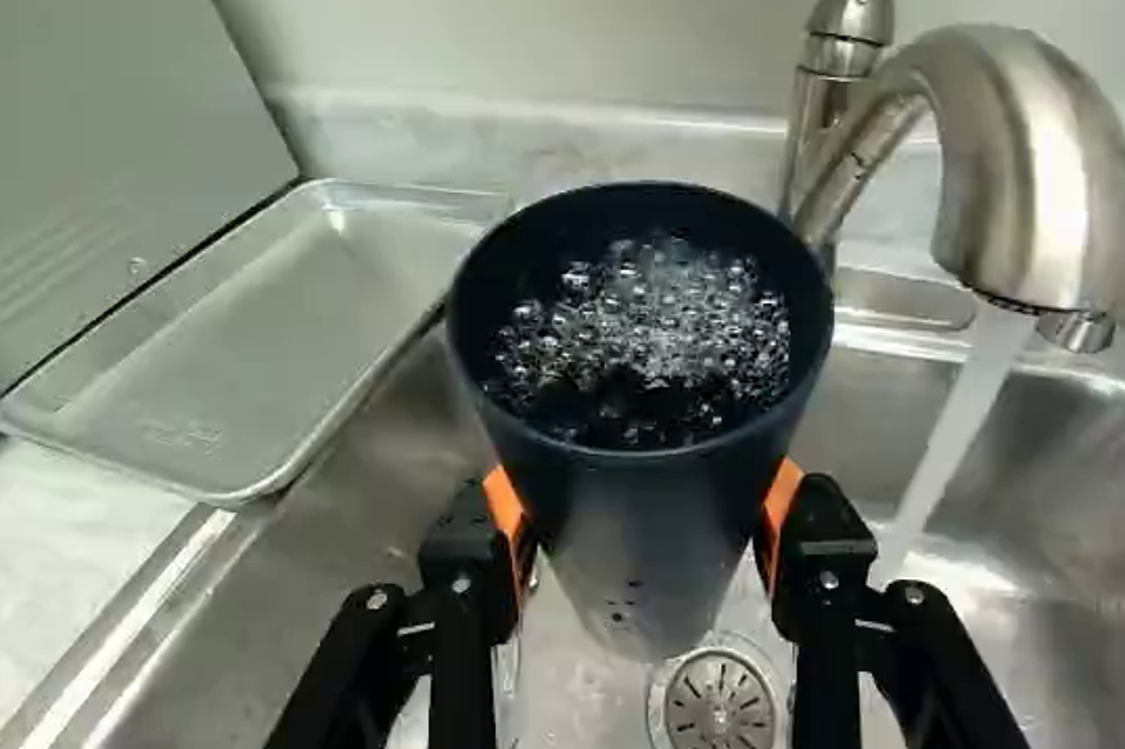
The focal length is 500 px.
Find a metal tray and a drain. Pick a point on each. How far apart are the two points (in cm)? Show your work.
Metal tray: at (214, 381), depth ≈ 35.0 cm
Drain: at (716, 710), depth ≈ 39.0 cm
Difference across the image ≈ 44.3 cm
Depth difference = 39.0 − 35.0 = 4.0 cm
Straight-line distance = √(difference across the image² + depth difference²) = √(44.3² + 4.0²) = 44.5 cm
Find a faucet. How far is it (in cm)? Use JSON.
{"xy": [1046, 229], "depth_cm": 12.0}
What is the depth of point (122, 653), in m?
0.23
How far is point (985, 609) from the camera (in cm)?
40.8
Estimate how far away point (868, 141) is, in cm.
23.5
